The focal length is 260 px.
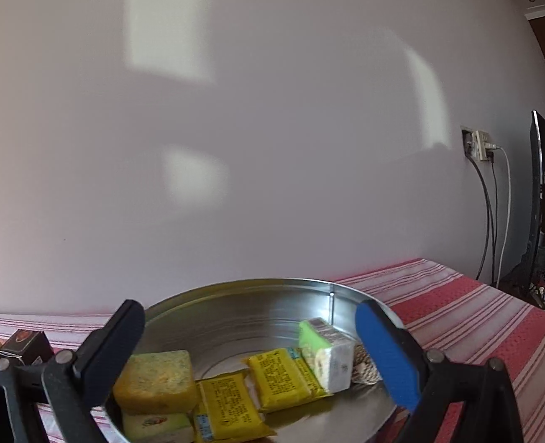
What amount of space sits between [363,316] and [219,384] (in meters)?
0.153

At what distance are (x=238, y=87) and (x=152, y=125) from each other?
145mm

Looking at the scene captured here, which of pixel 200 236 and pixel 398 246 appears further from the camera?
pixel 398 246

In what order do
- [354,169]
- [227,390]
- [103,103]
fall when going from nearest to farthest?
[227,390], [103,103], [354,169]

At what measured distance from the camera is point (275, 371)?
19.9 centimetres

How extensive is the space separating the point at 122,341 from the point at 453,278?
48.6 centimetres

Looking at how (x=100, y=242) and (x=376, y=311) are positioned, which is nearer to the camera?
(x=376, y=311)

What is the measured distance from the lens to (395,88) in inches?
16.64

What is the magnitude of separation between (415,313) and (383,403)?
17.4 centimetres

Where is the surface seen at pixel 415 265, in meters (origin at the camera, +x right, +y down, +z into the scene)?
(0.292, 0.086, 0.458)

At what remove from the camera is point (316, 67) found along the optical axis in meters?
0.380

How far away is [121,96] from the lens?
31.3 centimetres

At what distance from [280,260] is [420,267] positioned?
0.942ft

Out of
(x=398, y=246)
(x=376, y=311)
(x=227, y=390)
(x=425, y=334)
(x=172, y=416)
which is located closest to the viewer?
(x=376, y=311)

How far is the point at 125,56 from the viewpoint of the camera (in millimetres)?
300

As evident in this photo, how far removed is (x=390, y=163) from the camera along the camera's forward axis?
0.443 m

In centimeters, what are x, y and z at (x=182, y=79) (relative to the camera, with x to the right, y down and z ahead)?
(-13.4, -22.1, 33.3)

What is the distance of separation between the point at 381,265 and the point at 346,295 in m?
0.244

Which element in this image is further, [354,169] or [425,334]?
[354,169]

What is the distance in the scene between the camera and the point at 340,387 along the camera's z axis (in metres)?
0.173

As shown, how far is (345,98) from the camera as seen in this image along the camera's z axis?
0.401m

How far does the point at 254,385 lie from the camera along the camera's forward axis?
0.633ft

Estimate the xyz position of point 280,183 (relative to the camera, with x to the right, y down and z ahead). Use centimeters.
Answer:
(1.3, -5.9, 39.7)
